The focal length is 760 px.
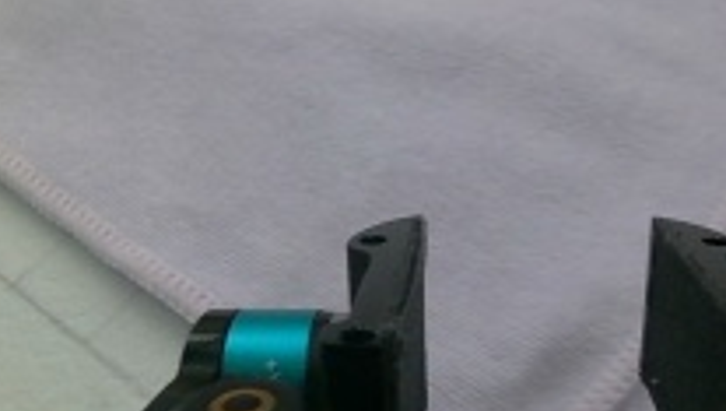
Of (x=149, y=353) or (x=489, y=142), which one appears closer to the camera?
(x=149, y=353)

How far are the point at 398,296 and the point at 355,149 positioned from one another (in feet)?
0.358

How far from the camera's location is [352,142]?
0.620ft

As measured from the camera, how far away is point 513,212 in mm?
172

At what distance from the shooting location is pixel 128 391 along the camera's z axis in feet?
0.508

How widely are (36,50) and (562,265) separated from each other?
0.152 m

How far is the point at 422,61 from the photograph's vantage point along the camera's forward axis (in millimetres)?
203

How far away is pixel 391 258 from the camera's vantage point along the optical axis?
0.092 metres

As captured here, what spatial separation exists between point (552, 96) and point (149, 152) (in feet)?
0.331

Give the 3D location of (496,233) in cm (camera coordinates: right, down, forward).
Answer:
(3.0, 0.6, 16.9)

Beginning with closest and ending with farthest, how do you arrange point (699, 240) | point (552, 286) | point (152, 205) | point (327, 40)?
point (699, 240) → point (552, 286) → point (152, 205) → point (327, 40)

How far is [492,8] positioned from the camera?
0.697 ft

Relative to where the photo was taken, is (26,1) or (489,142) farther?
(26,1)

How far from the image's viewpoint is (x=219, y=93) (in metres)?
0.203

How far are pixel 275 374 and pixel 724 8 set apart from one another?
18.4 centimetres

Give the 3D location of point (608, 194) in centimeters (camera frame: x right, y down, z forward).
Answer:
(5.7, -0.3, 17.2)

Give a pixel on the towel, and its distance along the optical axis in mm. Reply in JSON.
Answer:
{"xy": [422, 50], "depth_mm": 205}

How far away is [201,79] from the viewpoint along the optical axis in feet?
0.677
